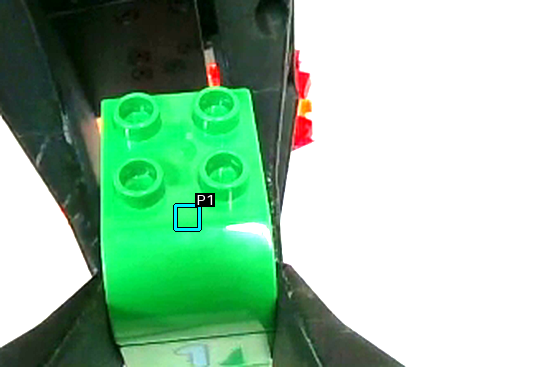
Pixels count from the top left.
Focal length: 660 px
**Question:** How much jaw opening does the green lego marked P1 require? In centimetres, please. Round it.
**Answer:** 3cm

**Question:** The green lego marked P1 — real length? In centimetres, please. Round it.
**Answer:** 5cm

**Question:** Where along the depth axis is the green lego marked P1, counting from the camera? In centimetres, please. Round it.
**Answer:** 12cm

